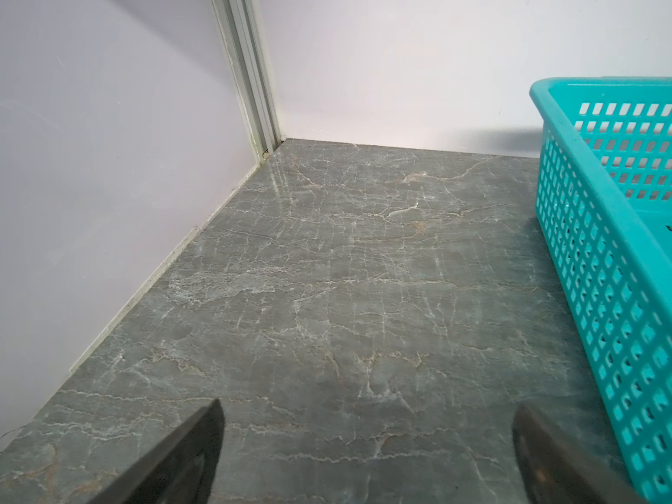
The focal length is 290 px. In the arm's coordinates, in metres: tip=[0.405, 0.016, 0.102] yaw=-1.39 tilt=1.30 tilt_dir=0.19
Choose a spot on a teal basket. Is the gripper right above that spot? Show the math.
Teal basket: at (654, 191)
Going straight down, the gripper lands at: (363, 494)
Gap right in the image ≈ 0.280 m
Gap up in the image ≈ 0.203 m
Image right, in the arm's axes = (cos(yaw), sin(yaw)) = (cos(-1.39), sin(-1.39)) = (0.180, -0.984)
Image up, in the arm's axes = (-sin(yaw), cos(yaw)) = (0.984, 0.180)
Move = gap right · image right + gap up · image up = 0.280 · (0.180, -0.984) + 0.203 · (0.984, 0.180) = (0.250, -0.239) m
New position = tip + move = (0.405, 0.016) + (0.250, -0.239) = (0.655, -0.223) m
Distance to move = √(0.250² + (-0.239)²) = 0.346 m
Lined up (within 0.02 m)? 0.346 ≥ 0.02, so no
